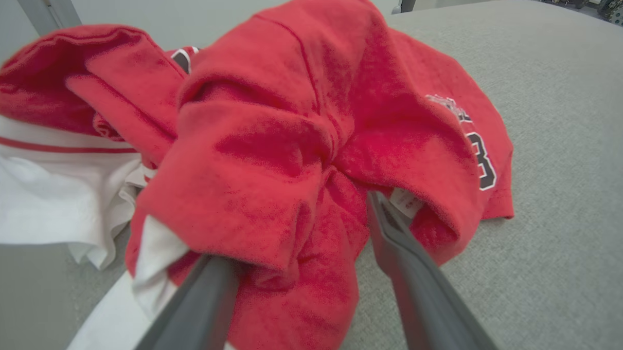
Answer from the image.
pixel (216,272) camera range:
70 millimetres.
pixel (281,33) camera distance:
95 millimetres.
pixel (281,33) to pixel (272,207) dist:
66 millimetres.
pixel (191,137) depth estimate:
80 millimetres.
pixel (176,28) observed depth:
560 millimetres.
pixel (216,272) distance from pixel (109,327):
91 millimetres.
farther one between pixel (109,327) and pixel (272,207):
Pixel (109,327).
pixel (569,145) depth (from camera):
187 millimetres.
